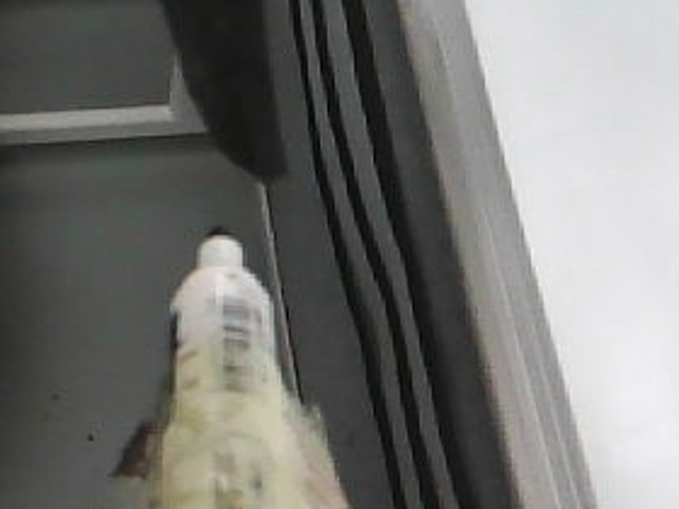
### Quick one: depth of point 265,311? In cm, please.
16.1 cm

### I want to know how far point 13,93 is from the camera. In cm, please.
128.8 cm

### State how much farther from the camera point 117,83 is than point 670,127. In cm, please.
100.7 cm

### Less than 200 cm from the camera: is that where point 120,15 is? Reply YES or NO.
YES

